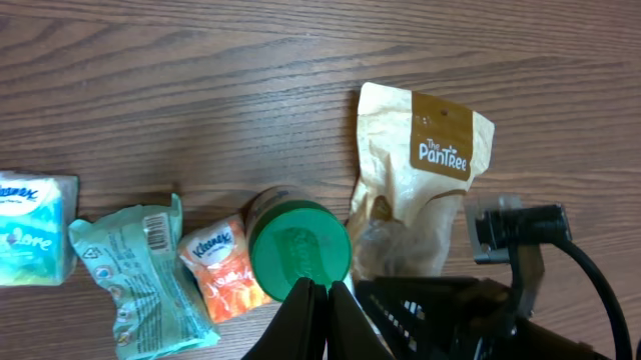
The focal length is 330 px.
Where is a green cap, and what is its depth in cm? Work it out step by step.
Position in the image: (298, 241)
Endpoints: (250, 260), (347, 235)
Apparent span = sqrt((347 - 250)^2 + (260 - 235)^2) = 100 px
Real span: about 6.3 cm
Distance from the camera = focal length * real span / apparent span = 330 * 6.3 / 100 = 20.8 cm
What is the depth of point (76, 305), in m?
0.25
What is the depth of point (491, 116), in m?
0.32
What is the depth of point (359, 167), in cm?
29.7
